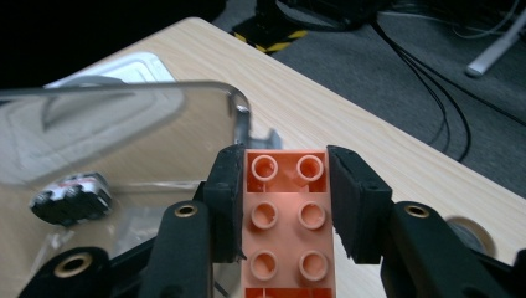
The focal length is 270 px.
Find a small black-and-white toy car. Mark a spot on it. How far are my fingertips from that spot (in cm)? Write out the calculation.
Where the fingertips would meet: pixel (283, 164), depth ≈ 11.2 cm
Small black-and-white toy car: pixel (72, 201), depth ≈ 25.4 cm
Forward = object depth - fingertip depth = 25.4 - 11.2 = 14.2 cm
Right of the fingertips ≈ -18.9 cm
Down from the fingertips ≈ 4.4 cm
Total distance = √(forward² + right² + down²) = √(14.2² + (-18.9)² + 4.4²) = 24.0 cm
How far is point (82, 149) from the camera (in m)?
0.324
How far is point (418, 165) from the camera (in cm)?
31.1
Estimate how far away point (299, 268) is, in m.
0.085
